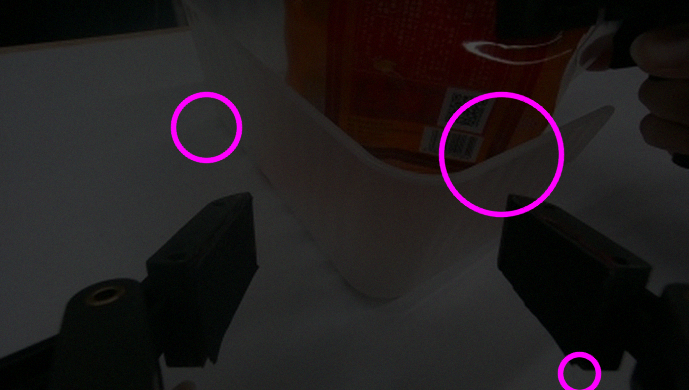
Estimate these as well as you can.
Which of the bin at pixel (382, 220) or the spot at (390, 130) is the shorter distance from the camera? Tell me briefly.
Should be the bin at pixel (382, 220).
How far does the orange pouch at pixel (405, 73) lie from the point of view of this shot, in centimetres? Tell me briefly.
Roughly 18.4 cm from the viewpoint.
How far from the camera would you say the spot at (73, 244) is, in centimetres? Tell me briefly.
Close to 19.0 cm.
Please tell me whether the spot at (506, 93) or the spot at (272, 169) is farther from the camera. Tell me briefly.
The spot at (272, 169) is deeper.
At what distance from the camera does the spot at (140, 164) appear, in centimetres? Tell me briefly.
The camera is 23.8 cm from the spot at (140, 164).
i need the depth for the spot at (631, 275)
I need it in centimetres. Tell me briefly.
I'd estimate 6.6 cm.
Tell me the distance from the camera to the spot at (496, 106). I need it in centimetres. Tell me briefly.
Estimated at 18.5 cm.
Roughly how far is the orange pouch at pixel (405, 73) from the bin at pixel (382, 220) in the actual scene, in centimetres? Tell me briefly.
Close to 9.3 cm.
